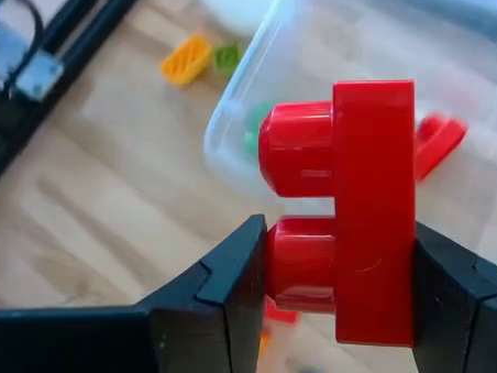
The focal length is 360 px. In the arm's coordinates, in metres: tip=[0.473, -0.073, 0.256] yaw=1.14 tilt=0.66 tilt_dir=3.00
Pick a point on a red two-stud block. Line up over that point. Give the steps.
Red two-stud block: at (348, 206)
Spot straight below the gripper: (335, 236)
Error right in the picture: about 0.006 m
Error up in the picture: about 0.004 m
Picture right, in the arm's axes = (cos(yaw), sin(yaw)) = (cos(1.14), sin(1.14)) = (0.418, 0.909)
Picture up, in the arm's axes = (-sin(yaw), cos(yaw)) = (-0.909, 0.418)
Move = error right * picture right + error up * picture up = 0.006 * (0.418, 0.909) + 0.004 * (-0.909, 0.418) = (-0.001, 0.007) m
Target = tip + move = (0.473, -0.073) + (-0.001, 0.007) = (0.472, -0.066) m
Length of the move = sqrt((-0.001)^2 + 0.007^2) = 0.007 m
Lined up before the move (within 0.02 m)? 0.007 < 0.02, so yes
